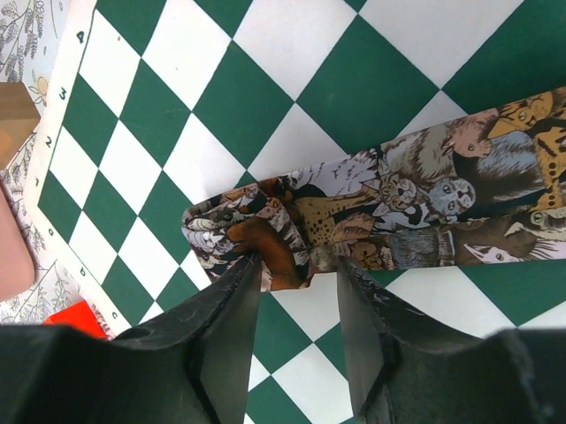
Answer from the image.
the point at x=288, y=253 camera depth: 0.142 m.
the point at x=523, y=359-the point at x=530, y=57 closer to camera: The point at x=523, y=359.
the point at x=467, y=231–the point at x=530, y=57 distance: 0.052 m.
